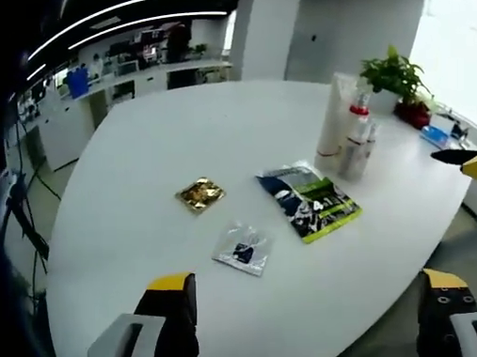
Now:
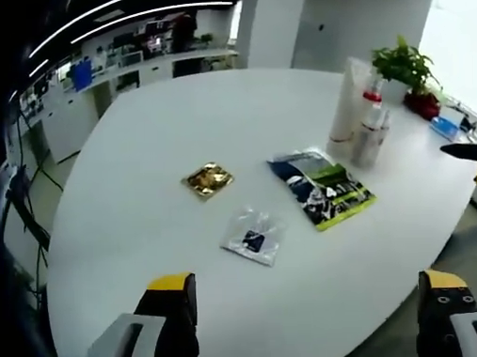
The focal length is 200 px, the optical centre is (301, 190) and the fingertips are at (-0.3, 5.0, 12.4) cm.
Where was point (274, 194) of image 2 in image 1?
[263, 208]
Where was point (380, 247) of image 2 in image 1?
[366, 257]
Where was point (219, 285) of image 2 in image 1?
[212, 294]
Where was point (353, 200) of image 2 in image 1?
[339, 213]
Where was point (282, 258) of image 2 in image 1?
[270, 269]
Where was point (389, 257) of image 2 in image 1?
[374, 267]
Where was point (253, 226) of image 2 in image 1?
[243, 239]
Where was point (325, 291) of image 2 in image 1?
[311, 300]
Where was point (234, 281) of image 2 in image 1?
[226, 290]
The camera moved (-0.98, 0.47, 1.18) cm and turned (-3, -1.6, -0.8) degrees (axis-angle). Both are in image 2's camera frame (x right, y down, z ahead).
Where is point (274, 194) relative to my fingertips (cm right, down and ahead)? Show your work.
In image 1: (263, 208)
Lens distortion: small
Corrected for the turn = (263, 208) rotated by (3, 1.6, 0.8) degrees = (269, 197)
Parallax in x = 269 - 274 = -5 px, too small to triangulate
Depth ≈ 27.3 cm
Right of the camera = (x - centre x) * depth / focal length = (274 - 301) * 27.3 / 200 = -3.7 cm
Down from the camera = (y - centre y) * depth / focal length = (194 - 190) * 27.3 / 200 = 0.5 cm
From the fingertips = (right, down, depth) - fingertips = (-3.7, 0.5, 27.3) - (-0.3, 5.0, 12.4) = (-3.4, -4.5, 14.9) cm
If I closed now, would that point be between the fingertips? no
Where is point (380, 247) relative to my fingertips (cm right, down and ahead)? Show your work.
In image 1: (366, 257)
Lens distortion: too large to triangulate
Depth ≈ 23.4 cm
Right of the camera ≈ 10.1 cm
Down from the camera ≈ 7.3 cm
From the fingertips = (right, down, depth) - fingertips = (10.1, 7.3, 23.4) - (-0.3, 5.0, 12.4) = (10.4, 2.3, 11.0) cm
If I closed now, would that point be between the fingertips? no
